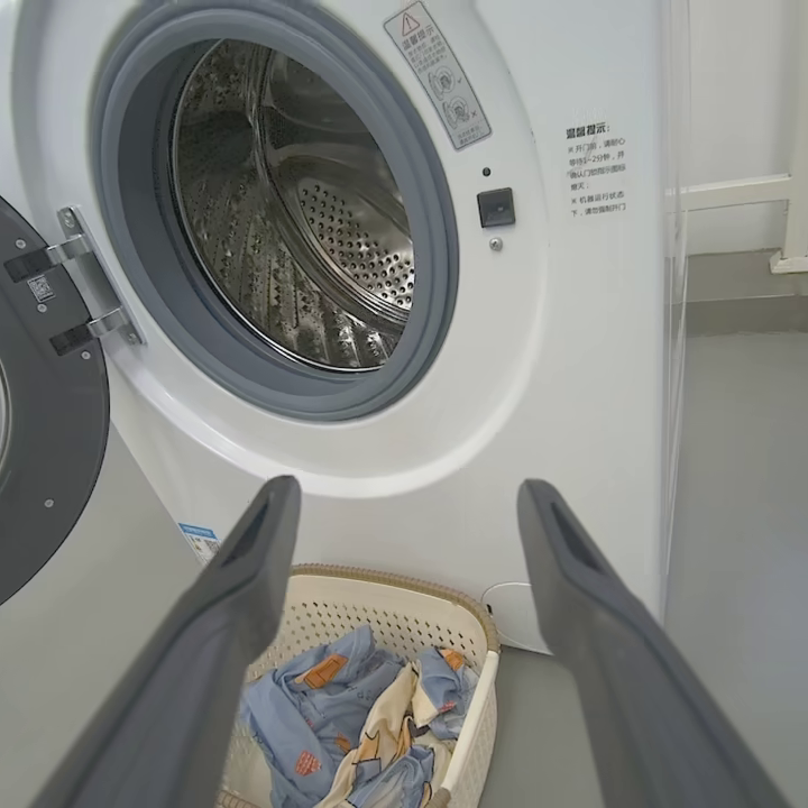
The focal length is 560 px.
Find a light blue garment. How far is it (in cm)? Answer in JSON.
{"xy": [295, 714], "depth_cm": 44.2}
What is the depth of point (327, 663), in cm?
46.3
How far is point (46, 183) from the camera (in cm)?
45.7
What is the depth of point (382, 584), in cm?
51.5
